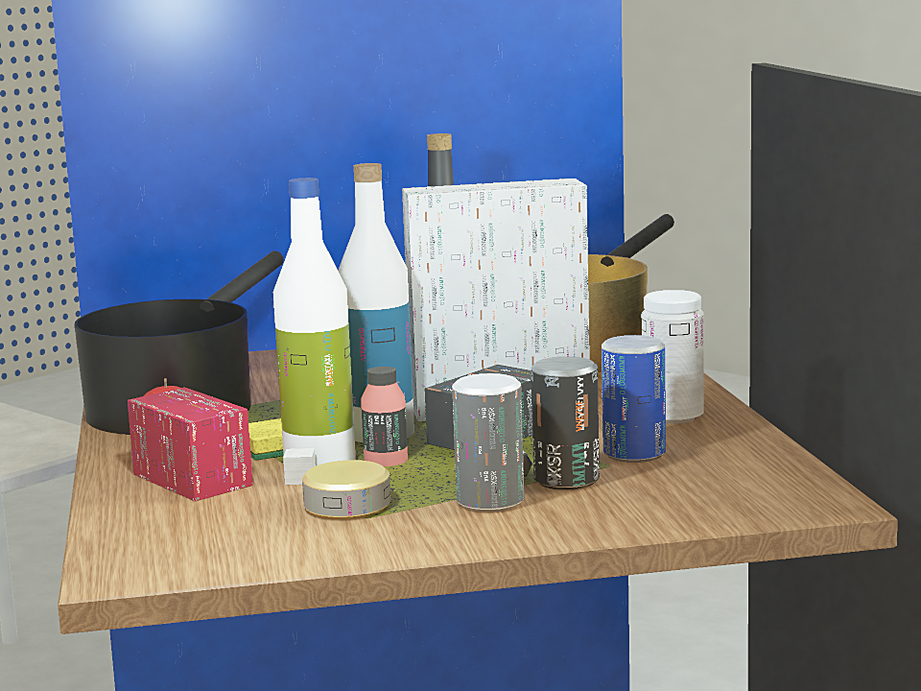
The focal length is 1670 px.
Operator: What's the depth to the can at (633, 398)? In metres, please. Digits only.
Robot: 1.71
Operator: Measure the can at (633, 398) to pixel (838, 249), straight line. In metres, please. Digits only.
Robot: 0.49
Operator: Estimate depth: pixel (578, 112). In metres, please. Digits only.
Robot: 2.37
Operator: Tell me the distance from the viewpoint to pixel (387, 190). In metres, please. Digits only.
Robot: 2.34
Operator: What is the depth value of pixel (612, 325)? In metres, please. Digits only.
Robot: 2.08
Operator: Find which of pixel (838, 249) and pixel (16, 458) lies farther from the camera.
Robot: pixel (16, 458)
